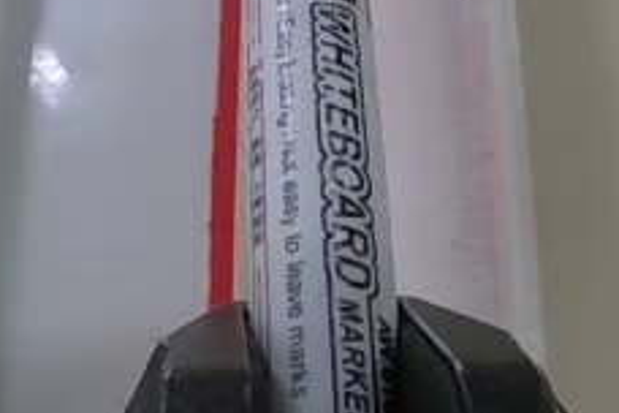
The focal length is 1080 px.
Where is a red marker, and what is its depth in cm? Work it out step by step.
Position in the image: (316, 199)
Opposite edges: (246, 204), (387, 193)
Span in pixels = √((387 − 246)² + (204 − 193)²) = 141 px
Actual span ≈ 1.3 cm
Distance = focal length × actual span ÷ span in pixels = 1080 × 1.3 ÷ 141 = 10.0 cm
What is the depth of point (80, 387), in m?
0.147
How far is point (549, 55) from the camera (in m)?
0.149
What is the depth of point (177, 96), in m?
0.160
